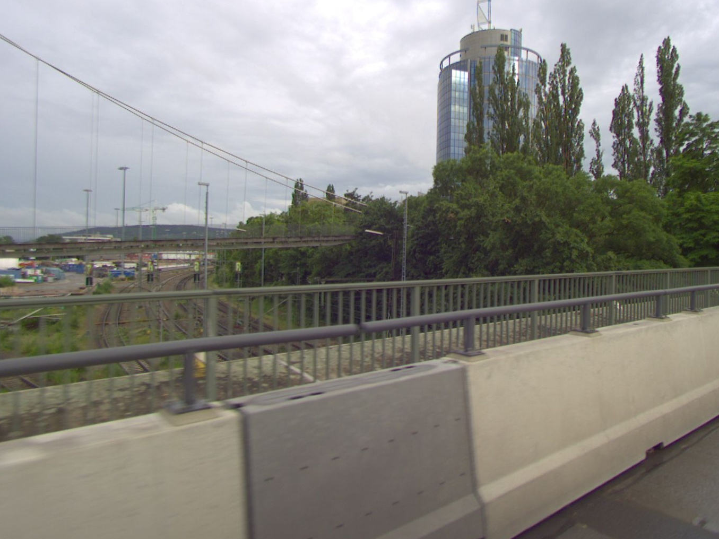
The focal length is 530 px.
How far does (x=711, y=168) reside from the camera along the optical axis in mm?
42936

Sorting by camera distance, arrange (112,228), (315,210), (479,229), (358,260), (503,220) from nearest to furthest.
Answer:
1. (503,220)
2. (479,229)
3. (112,228)
4. (358,260)
5. (315,210)

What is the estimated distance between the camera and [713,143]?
139ft

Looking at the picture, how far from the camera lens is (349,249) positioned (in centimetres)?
5790

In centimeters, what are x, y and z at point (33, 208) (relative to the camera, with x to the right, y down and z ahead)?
(-2386, -432, 3942)

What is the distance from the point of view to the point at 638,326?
888 centimetres

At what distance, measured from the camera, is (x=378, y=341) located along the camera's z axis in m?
49.3

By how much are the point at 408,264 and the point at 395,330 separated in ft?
20.9

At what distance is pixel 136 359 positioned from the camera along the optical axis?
4675 cm

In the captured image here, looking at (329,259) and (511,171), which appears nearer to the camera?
(511,171)

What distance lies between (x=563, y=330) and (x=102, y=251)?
4077 cm

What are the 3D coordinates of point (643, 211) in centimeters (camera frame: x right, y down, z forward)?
(1661, -326, 2999)

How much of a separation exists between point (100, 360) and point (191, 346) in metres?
8.64

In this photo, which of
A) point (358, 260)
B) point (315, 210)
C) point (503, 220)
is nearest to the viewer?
point (503, 220)

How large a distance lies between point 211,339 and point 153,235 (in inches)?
573

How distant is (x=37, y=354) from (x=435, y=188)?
36989mm

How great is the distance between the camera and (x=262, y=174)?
53739 mm

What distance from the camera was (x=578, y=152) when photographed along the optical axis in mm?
68259

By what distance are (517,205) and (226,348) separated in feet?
101

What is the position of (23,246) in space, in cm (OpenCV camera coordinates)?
(-2451, -164, 3945)

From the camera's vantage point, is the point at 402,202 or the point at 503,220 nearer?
the point at 503,220

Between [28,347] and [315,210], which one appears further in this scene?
[315,210]

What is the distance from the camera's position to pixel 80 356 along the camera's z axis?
42143 mm
